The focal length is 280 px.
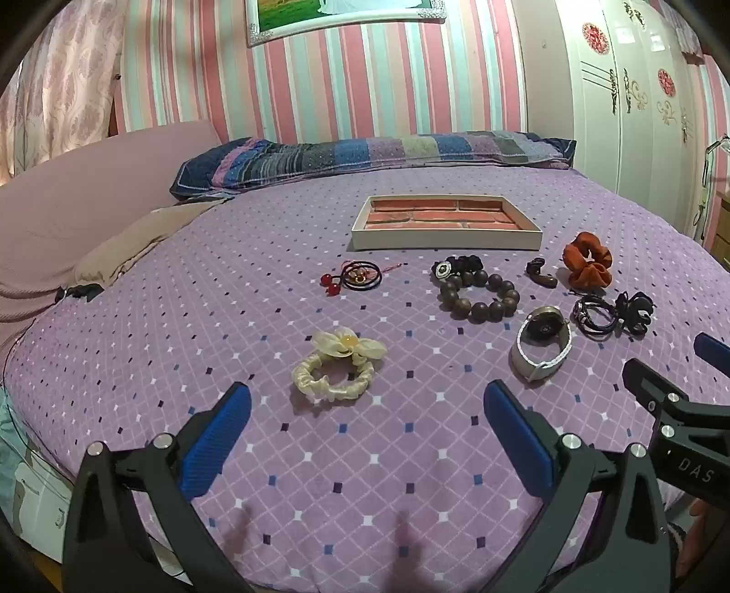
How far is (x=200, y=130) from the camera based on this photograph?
1.422 m

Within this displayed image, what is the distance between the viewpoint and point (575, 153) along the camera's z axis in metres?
1.038

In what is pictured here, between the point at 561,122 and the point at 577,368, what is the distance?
5.338ft

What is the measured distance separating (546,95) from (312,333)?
74.77 inches

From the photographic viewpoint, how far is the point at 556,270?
1.129ft

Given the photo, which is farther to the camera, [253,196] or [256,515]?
[253,196]

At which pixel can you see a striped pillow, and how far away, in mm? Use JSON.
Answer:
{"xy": [365, 158], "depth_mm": 1157}

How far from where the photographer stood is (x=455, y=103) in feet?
4.790

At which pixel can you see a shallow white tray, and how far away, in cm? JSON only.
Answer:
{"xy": [445, 240], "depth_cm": 42.8}

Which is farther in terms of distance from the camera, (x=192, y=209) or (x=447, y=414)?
(x=192, y=209)

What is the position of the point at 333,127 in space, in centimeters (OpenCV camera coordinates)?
(-21.3, -114.4, 161.4)

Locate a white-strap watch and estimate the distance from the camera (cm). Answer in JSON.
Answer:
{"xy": [541, 349], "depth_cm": 23.5}

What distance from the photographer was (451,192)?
2.385 ft

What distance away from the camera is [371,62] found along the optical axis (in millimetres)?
1335

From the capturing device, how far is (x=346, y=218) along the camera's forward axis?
0.613 m

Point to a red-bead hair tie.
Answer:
(351, 276)

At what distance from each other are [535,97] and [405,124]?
93.6cm

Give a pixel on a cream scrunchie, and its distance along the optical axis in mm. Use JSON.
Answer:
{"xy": [336, 367], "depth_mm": 252}

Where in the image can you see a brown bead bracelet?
[479,294]

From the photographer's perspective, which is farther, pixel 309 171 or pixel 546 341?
pixel 309 171

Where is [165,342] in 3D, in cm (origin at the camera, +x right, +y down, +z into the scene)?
(-26.4, 5.7, 30.0)

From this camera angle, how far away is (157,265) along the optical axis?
0.563 metres

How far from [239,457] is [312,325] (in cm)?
16.2
